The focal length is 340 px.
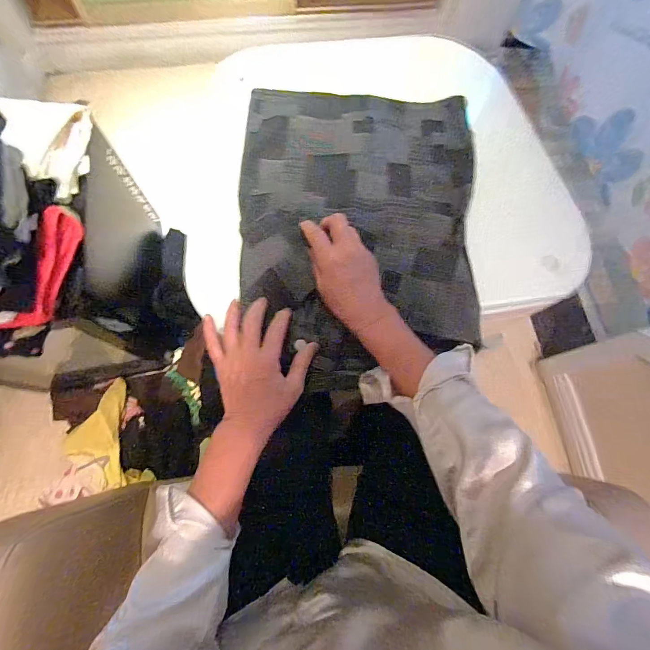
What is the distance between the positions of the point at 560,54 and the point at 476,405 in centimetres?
127.9

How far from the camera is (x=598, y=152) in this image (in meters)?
0.989

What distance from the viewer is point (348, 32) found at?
1.284m

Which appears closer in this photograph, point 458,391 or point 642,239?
point 458,391

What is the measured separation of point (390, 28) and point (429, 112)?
1.035 metres

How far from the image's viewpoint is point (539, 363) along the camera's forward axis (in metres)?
1.001

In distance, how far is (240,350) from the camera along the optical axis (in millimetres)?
397

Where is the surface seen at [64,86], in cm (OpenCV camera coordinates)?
(-87.8, -80.2, 116.1)

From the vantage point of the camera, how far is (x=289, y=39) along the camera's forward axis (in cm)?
129.0

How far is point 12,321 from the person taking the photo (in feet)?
1.586

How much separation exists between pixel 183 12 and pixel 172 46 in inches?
8.95

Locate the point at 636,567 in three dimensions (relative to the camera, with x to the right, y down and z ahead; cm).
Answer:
(19.3, 15.0, 21.4)

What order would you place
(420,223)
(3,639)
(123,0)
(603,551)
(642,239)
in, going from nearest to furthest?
(603,551)
(3,639)
(420,223)
(642,239)
(123,0)

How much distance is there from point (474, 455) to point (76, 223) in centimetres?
63.7

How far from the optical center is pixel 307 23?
125.6 cm

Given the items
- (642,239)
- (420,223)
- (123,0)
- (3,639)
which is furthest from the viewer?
(123,0)

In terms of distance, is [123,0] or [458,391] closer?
[458,391]

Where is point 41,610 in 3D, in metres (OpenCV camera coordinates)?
(-0.251, 0.253, 0.305)

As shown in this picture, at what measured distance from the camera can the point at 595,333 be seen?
1089 mm

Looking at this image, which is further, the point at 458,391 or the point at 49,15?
the point at 49,15

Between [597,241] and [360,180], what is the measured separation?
3.152 ft

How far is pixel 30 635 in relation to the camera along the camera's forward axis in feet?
0.969

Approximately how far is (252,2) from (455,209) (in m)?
1.249
